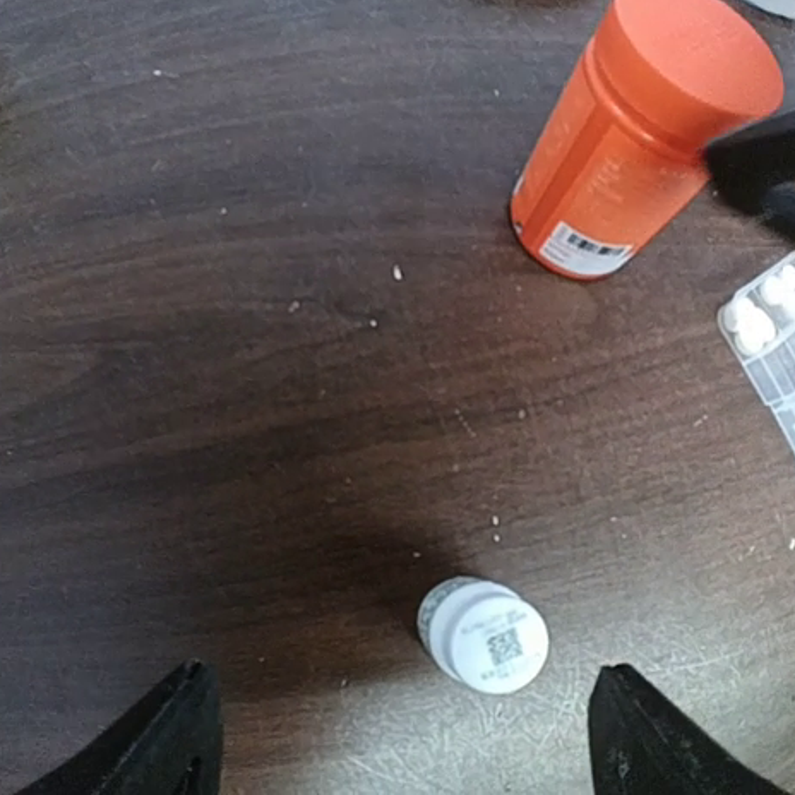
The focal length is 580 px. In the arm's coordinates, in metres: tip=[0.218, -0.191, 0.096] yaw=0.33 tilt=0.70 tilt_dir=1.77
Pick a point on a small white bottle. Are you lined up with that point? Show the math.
Small white bottle: at (482, 633)
Spot straight below the gripper: (376, 636)
Gap right in the picture ~ 0.023 m
Gap up in the picture ~ 0.008 m
Picture right, in the arm's axes = (cos(yaw), sin(yaw)) = (cos(0.33), sin(0.33)) = (0.946, 0.324)
Picture up, in the arm's axes = (-sin(yaw), cos(yaw)) = (-0.324, 0.946)
Move = gap right * picture right + gap up * picture up = 0.023 * (0.946, 0.324) + 0.008 * (-0.324, 0.946) = (0.019, 0.015) m
Goal = tip + move = (0.218, -0.191) + (0.019, 0.015) = (0.237, -0.176) m
Length of the move = sqrt(0.019**2 + 0.015**2) = 0.024 m
Lined up (within 0.02 m)? 0.024 >= 0.02, so no
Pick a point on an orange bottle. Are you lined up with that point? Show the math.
Orange bottle: at (672, 71)
Spot straight below the gripper: (376, 636)
Gap right in the picture ~ 0.059 m
Gap up in the picture ~ 0.133 m
Picture right, in the arm's axes = (cos(yaw), sin(yaw)) = (cos(0.33), sin(0.33)) = (0.946, 0.324)
Picture up, in the arm's axes = (-sin(yaw), cos(yaw)) = (-0.324, 0.946)
Move = gap right * picture right + gap up * picture up = 0.059 * (0.946, 0.324) + 0.133 * (-0.324, 0.946) = (0.013, 0.145) m
Goal = tip + move = (0.218, -0.191) + (0.013, 0.145) = (0.231, -0.046) m
Length of the move = sqrt(0.013**2 + 0.145**2) = 0.146 m
Lined up (within 0.02 m)? 0.146 >= 0.02, so no
